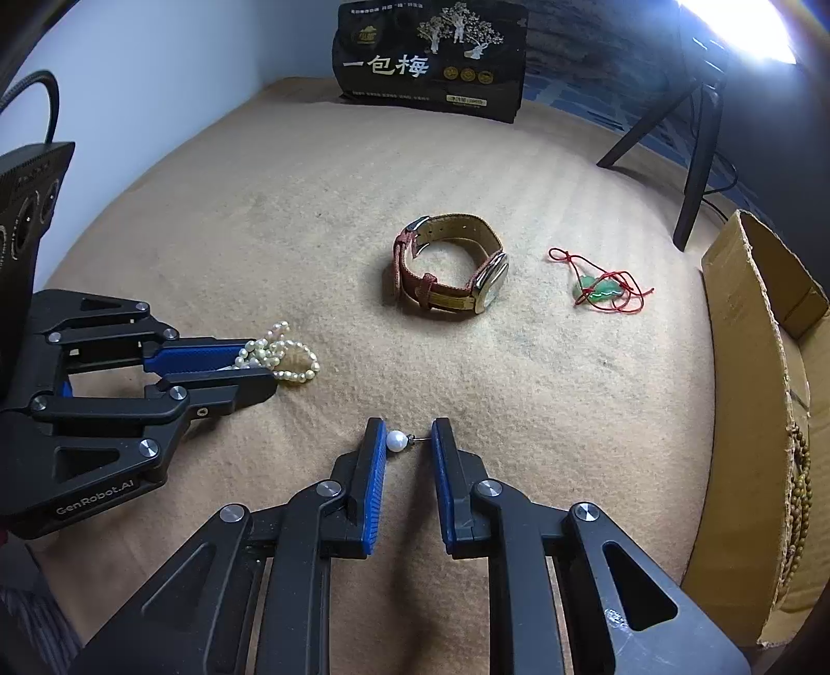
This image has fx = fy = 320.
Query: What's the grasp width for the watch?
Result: About 5.5 centimeters.
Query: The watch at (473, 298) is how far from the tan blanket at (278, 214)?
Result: About 15.7 centimeters.
